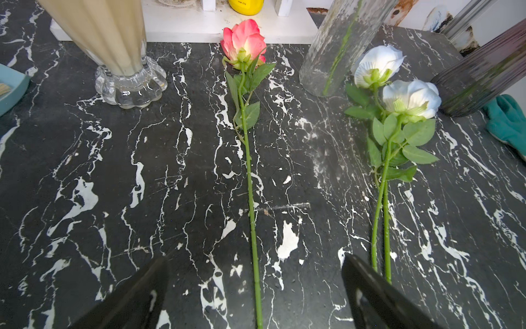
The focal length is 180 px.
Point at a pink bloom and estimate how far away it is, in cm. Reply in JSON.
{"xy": [243, 44], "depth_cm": 29.0}
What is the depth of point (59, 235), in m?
0.183
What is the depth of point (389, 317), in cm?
6.9
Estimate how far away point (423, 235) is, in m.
0.265
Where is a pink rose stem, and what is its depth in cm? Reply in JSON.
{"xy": [240, 94], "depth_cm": 28.7}
